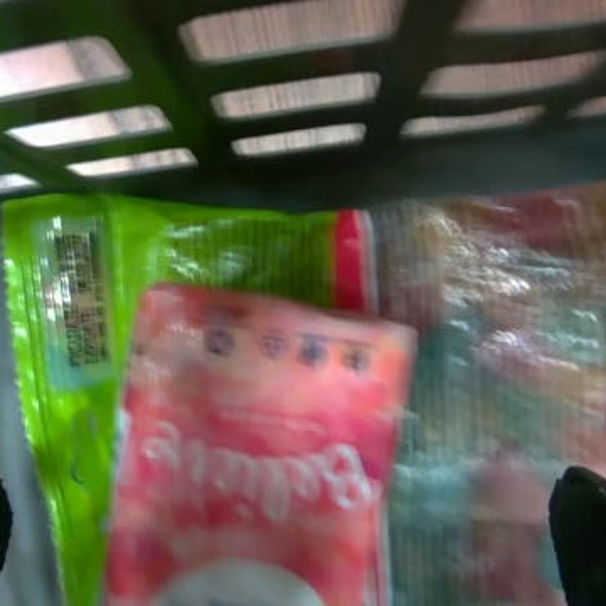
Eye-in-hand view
am I lined up on the green packet at pixel x=275, y=246 to within 1.4 cm
Write 1 for yes and 0 for no.
Answer:
0
Camera distance of the green packet at pixel x=275, y=246?
Answer:
Looking through the camera, the green packet at pixel x=275, y=246 is about 12.1 cm away.
